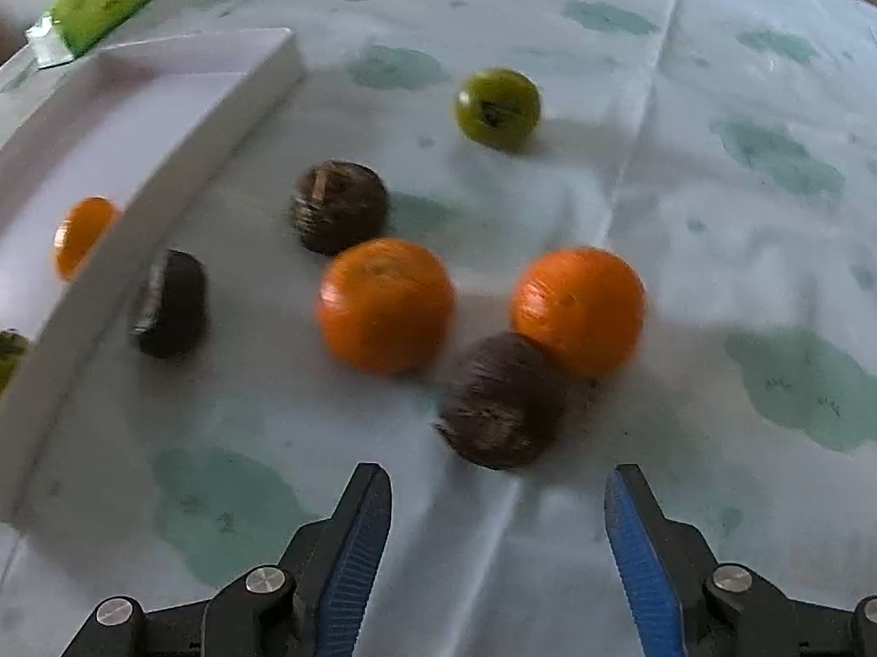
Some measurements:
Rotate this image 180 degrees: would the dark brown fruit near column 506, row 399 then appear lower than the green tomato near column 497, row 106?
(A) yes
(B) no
(B) no

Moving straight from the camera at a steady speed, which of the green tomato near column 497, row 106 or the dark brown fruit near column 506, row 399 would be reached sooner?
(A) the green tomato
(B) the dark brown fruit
(B) the dark brown fruit

